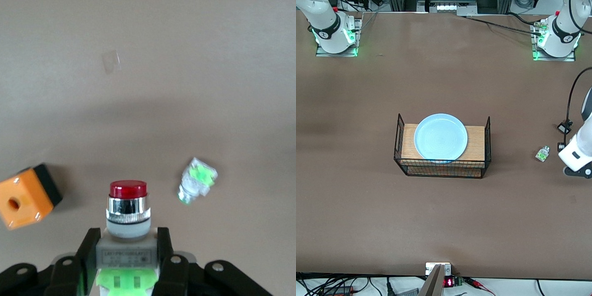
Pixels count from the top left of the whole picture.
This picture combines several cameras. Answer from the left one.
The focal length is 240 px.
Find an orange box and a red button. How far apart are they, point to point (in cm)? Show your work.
Orange box: pixel (23, 196), depth ≈ 36.6 cm
Red button: pixel (127, 213), depth ≈ 13.9 cm
Difference across the image ≈ 17.9 cm
Depth difference = 36.6 - 13.9 = 22.7 cm
Straight-line distance = √(difference across the image² + depth difference²) = √(17.9² + 22.7²) = 28.9 cm
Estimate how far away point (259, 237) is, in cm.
37.2
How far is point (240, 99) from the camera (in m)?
0.317
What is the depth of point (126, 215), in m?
0.139
